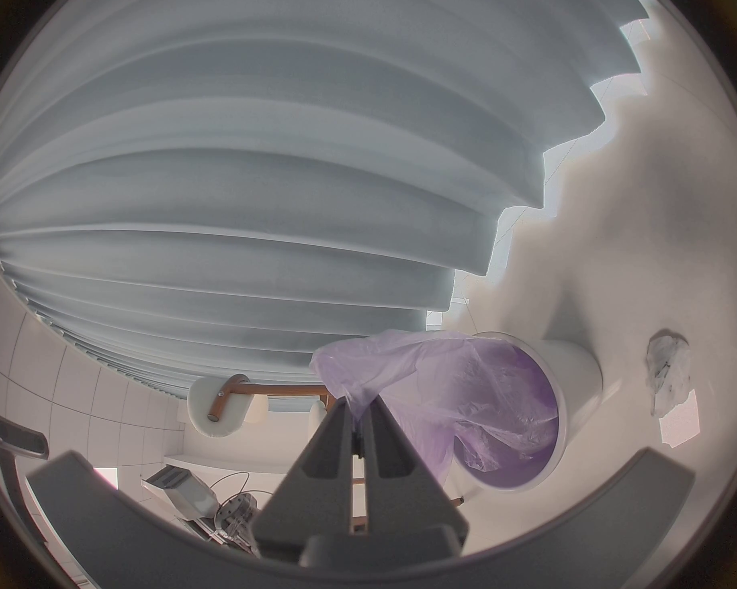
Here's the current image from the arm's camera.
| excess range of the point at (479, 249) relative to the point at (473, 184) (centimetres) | 9.9 |
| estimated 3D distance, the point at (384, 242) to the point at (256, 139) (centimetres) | 28.6 |
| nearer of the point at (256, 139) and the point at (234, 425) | point at (256, 139) |
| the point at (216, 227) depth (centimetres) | 30.0 |
